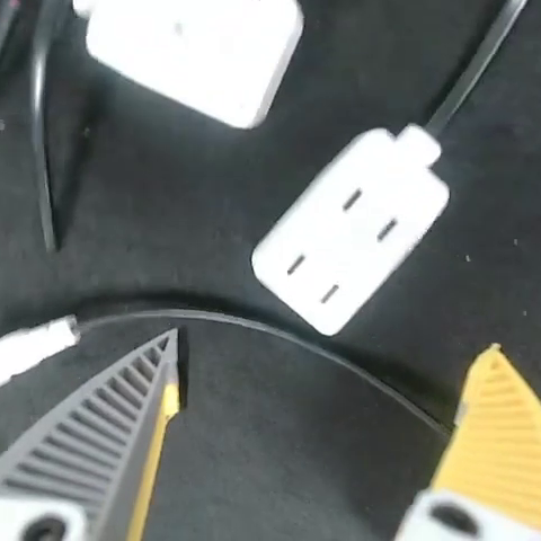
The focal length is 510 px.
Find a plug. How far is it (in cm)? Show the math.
Position in the image: (215, 56)
Opposite edges: (104, 64), (287, 64)
Span in the image = 287 - 104 = 183 px
Real span ≈ 4.8 cm
Distance = focal length × real span / span in the image = 510 × 4.8 / 183 = 13.4 cm
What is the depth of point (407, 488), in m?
0.176
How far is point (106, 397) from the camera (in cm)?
10.1
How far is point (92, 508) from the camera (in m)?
0.077
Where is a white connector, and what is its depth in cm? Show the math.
Position in the image: (367, 209)
Opposite edges: (313, 180), (403, 259)
Span in the image = √((403 - 313)² + (259 - 180)²) = 120 px
Real span ≈ 3.2 cm
Distance = focal length × real span / span in the image = 510 × 3.2 / 120 = 13.6 cm
